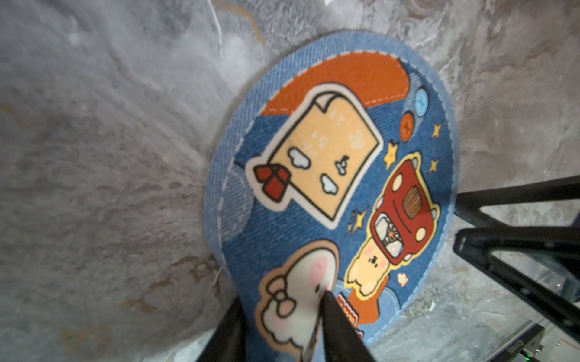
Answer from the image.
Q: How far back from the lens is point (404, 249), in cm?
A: The camera is 12.7 centimeters from point (404, 249).
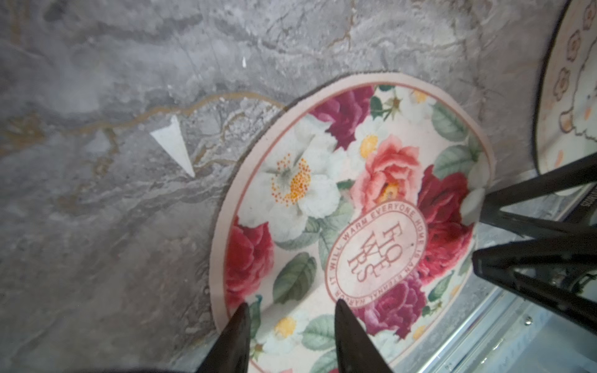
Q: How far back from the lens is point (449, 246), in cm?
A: The camera is 14.5 centimeters from point (449, 246).
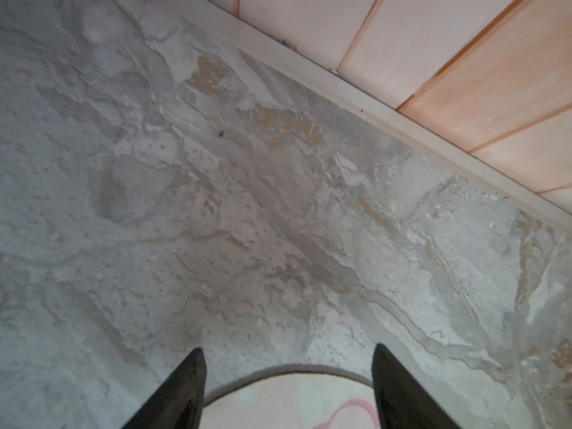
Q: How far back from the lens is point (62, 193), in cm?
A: The camera is 10.2 centimeters from point (62, 193).
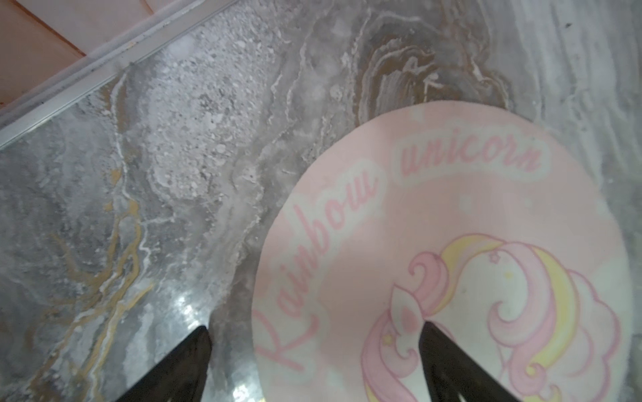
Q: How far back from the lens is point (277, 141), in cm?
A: The camera is 10.0 centimeters from point (277, 141).
